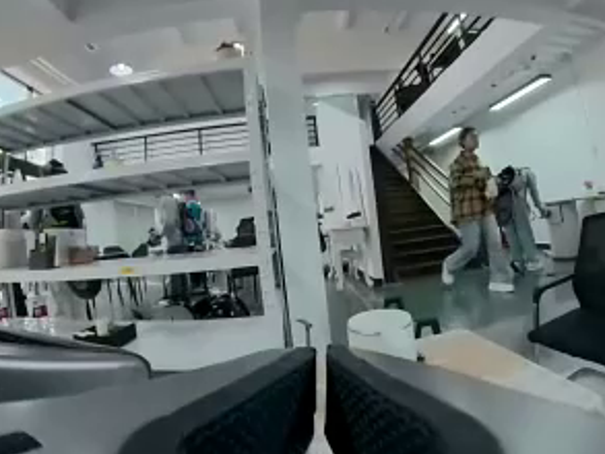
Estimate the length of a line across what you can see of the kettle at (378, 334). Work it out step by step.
True size ≈ 12.7 cm
Endpoints: (347, 334), (414, 334)
Size in pixels = 414 - 347 = 67 px
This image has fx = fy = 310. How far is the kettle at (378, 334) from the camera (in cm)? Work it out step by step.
Distance from the camera = focal length · true size / size in pixels = 310 · 12.7 / 67 = 58.8 cm
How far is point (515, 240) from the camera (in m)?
3.205
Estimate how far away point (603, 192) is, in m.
2.773
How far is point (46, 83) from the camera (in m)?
5.151
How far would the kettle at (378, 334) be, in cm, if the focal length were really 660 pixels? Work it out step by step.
Distance from the camera = focal length · true size / size in pixels = 660 · 12.7 / 67 = 125.1 cm
